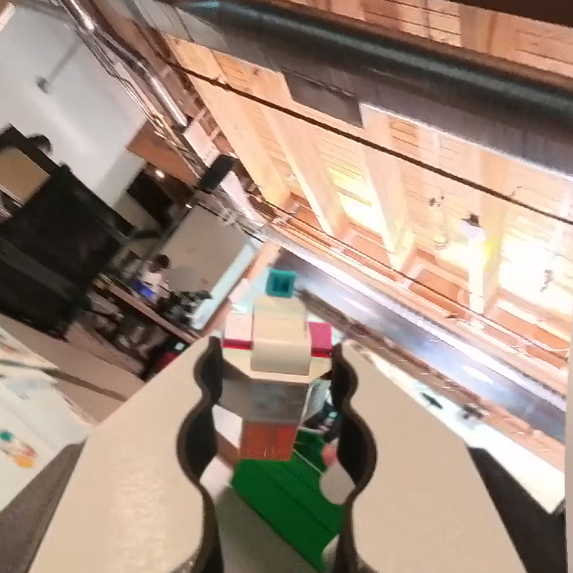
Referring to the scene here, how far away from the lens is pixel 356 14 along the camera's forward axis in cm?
422.8

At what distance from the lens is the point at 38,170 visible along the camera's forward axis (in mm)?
2589

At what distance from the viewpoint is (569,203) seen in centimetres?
422.9

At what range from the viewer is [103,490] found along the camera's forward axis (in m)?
0.077

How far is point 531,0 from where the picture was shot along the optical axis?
8.403ft

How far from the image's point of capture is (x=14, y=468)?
0.999 ft

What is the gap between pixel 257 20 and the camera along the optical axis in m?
3.717

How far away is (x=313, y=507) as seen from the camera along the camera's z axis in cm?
55.6

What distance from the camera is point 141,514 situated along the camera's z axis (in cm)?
7.2
